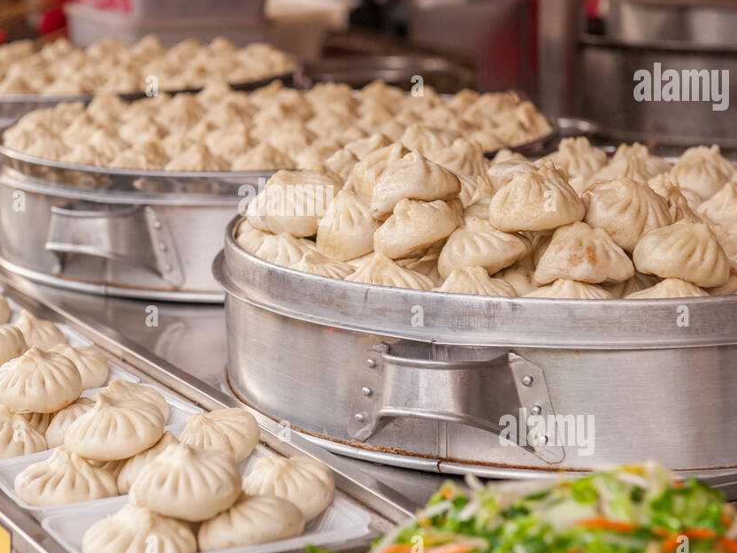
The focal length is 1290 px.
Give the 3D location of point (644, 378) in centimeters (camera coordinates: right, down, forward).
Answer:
(33, 12, 155)

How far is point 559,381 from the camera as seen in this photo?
156cm

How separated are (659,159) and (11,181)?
127 centimetres

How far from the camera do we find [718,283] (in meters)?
1.65

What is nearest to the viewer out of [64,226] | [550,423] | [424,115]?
[550,423]

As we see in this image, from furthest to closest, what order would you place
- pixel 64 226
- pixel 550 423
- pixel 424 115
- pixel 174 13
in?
pixel 174 13
pixel 424 115
pixel 64 226
pixel 550 423

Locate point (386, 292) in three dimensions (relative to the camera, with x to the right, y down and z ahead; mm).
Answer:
(22, 20, 1603)

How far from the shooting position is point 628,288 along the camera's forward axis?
1710mm

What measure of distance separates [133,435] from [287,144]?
42.5 inches

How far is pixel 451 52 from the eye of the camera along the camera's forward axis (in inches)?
181

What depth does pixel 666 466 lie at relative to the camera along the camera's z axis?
5.19ft

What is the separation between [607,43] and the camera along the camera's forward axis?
347 cm

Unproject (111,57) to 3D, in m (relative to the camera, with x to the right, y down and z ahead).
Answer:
(-0.72, -0.62, 3.57)

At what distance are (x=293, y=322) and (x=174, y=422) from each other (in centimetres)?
23

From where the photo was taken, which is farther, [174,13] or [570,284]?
[174,13]

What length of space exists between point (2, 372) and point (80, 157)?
0.86 m

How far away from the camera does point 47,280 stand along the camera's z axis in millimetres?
2595

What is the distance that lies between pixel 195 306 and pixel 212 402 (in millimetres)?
636

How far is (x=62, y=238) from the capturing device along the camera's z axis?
2.39m

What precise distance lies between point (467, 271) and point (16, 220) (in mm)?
1309

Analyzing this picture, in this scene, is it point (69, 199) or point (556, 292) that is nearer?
point (556, 292)

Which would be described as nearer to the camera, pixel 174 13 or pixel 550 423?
pixel 550 423

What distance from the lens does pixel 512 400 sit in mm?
1577
